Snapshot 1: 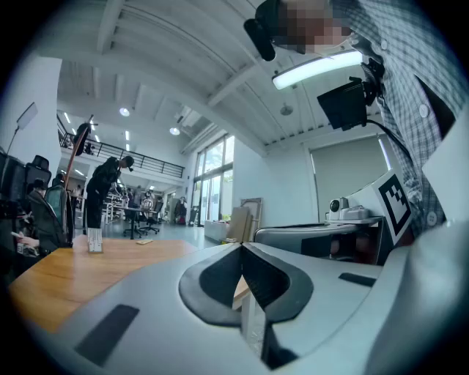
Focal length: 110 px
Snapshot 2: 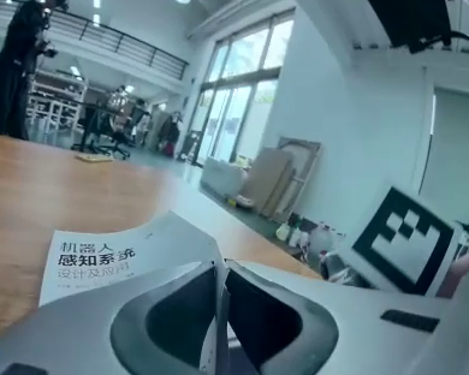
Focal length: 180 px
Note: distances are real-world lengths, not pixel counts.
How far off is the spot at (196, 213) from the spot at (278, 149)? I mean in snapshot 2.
2.47 m
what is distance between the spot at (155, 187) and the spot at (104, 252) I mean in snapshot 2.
0.39 m
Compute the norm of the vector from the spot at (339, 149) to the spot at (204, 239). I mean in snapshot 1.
4.05 m
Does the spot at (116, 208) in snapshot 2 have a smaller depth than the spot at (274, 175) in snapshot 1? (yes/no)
yes
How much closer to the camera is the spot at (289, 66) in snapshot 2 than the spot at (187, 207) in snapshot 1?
2.18 m
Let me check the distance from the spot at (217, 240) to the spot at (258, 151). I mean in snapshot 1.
2.65 m
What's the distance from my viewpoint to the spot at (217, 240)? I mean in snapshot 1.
2.83 m
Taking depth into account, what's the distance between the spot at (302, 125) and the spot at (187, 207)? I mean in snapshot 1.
5.37 m
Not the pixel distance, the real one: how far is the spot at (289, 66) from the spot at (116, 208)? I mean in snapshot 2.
3.51 m
